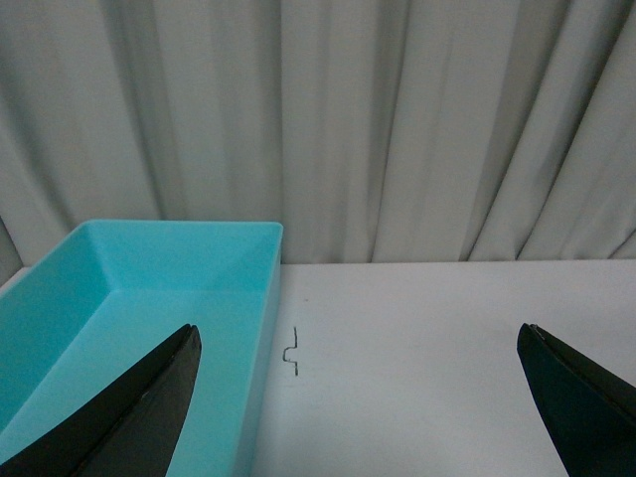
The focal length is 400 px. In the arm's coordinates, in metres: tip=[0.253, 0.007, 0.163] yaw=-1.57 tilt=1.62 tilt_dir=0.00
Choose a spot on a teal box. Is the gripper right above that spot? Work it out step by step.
Teal box: pixel (179, 227)
Going straight down, the gripper lands: below the image
Gap right in the image ~ -0.167 m
Gap up in the image ~ 0.346 m
Image right, in the arm's axes = (cos(yaw), sin(yaw)) = (cos(-1.57), sin(-1.57)) = (0.001, -1.000)
Image up, in the arm's axes = (-sin(yaw), cos(yaw)) = (1.000, 0.001)
Move = gap right * image right + gap up * image up = -0.167 * (0.001, -1.000) + 0.346 * (1.000, 0.001) = (0.346, 0.167) m
New position = tip + move = (0.253, 0.007) + (0.346, 0.167) = (0.599, 0.174) m
Length of the move = sqrt(0.346**2 + 0.167**2) = 0.384 m
Lined up (within 0.02 m)? 0.384 >= 0.02, so no
